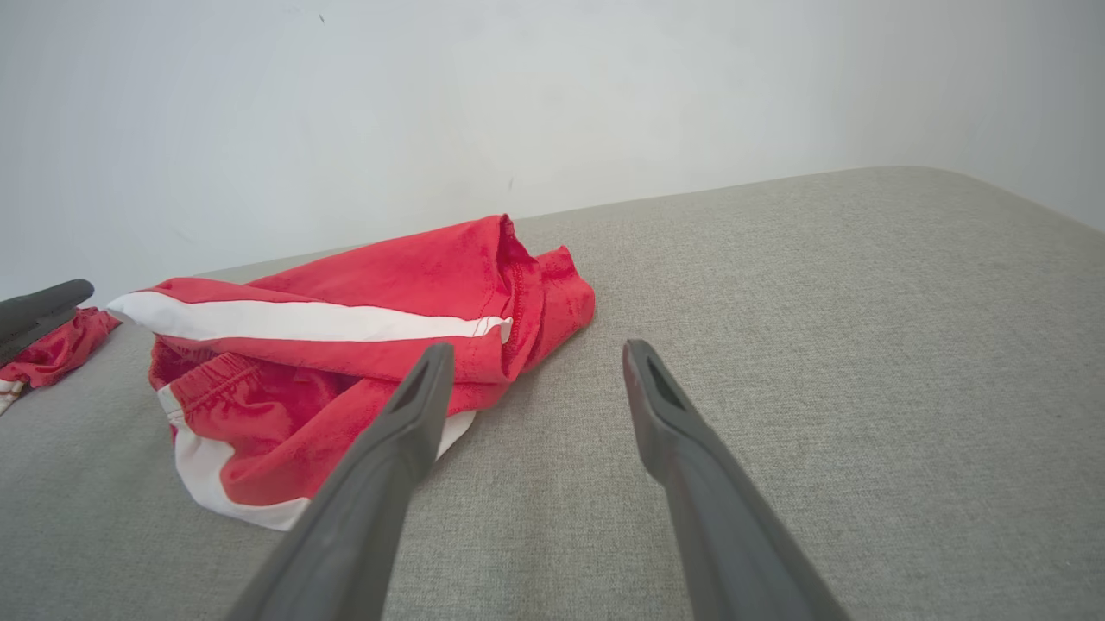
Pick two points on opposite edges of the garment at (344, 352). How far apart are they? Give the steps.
True span ≈ 23.9 cm
Opposite edges: (173, 425), (571, 257)
Apparent span = sqrt((571 - 173)^2 + (425 - 257)^2) = 432 px
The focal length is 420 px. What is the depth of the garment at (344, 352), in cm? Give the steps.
Depth = focal length * true span / apparent span = 420 * 23.9 / 432 = 23.2 cm
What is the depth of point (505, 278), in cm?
24.7
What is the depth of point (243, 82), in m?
0.56
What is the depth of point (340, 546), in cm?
6.0
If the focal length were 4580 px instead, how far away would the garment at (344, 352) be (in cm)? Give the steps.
Depth = focal length * true span / apparent span = 4580 * 23.9 / 432 = 253.4 cm
